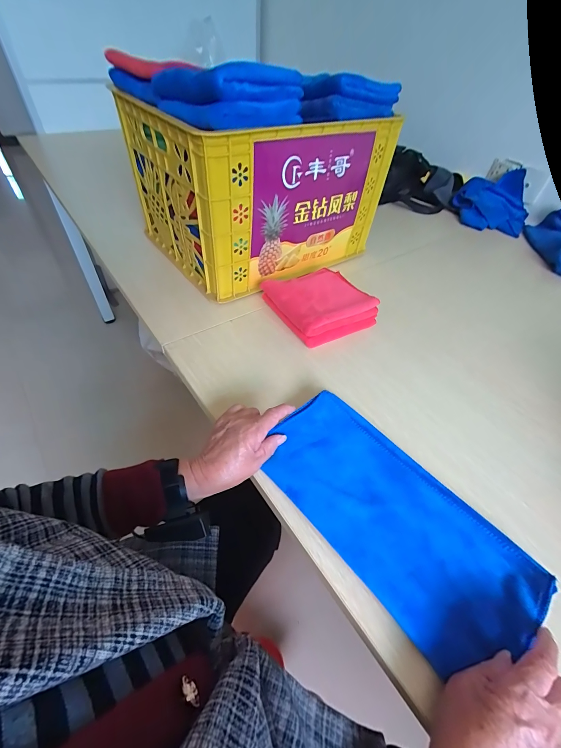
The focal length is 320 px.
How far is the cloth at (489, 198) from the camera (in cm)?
108.2
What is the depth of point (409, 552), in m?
0.370
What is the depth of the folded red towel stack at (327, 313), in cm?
63.2
